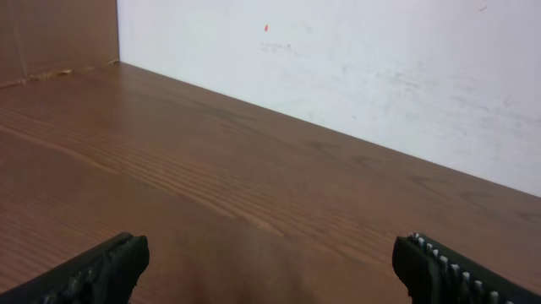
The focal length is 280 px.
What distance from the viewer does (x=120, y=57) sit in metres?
0.672

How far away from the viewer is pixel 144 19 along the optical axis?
0.614m

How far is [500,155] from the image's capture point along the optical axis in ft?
1.821

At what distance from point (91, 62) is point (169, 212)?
0.490 m

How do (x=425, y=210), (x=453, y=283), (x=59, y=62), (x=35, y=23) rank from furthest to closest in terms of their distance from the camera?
1. (x=59, y=62)
2. (x=35, y=23)
3. (x=425, y=210)
4. (x=453, y=283)

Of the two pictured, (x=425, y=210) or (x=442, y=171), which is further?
(x=442, y=171)

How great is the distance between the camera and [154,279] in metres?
0.246

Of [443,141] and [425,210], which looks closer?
[425,210]

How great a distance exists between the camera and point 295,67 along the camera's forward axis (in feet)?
1.892

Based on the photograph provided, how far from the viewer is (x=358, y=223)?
1.223 feet

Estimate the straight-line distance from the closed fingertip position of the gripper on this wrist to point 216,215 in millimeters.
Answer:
244

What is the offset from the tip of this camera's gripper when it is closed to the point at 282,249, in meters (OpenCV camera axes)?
(0.012, 0.075, 0.211)

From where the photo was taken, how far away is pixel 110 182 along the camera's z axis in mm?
332

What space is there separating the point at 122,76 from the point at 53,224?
0.431 metres

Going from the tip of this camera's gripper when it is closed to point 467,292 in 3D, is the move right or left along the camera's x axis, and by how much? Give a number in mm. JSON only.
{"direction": "right", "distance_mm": 49}

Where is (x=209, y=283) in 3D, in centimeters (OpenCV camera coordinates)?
(-5.9, 12.2, 25.5)

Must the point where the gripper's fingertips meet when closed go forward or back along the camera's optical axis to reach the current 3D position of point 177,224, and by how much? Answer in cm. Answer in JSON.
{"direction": "forward", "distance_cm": 20.8}

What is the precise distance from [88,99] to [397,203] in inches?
22.16

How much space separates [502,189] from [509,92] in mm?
200

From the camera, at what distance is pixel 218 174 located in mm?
393

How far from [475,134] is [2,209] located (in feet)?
2.419

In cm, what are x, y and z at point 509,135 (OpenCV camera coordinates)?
(46.6, -3.4, 53.4)

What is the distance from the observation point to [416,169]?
0.547 meters

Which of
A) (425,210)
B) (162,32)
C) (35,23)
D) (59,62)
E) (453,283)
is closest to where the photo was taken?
(453,283)

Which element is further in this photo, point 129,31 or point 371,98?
point 129,31

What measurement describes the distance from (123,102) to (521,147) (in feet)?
2.546

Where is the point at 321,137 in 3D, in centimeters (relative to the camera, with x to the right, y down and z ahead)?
(10.2, -3.2, 57.2)
